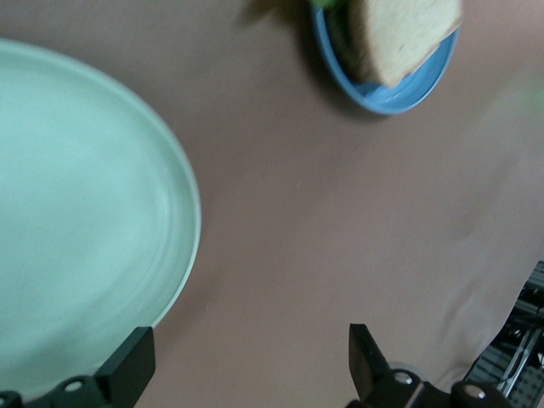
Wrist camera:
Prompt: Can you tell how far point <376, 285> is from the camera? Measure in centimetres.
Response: 41 centimetres.

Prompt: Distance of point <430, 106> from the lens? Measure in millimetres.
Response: 393 millimetres.

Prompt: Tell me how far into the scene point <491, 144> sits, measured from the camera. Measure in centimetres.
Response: 50 centimetres.

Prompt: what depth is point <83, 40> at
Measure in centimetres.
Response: 20 centimetres.

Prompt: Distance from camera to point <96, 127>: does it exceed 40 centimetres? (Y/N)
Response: N.

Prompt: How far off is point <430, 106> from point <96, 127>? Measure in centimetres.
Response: 36 centimetres.

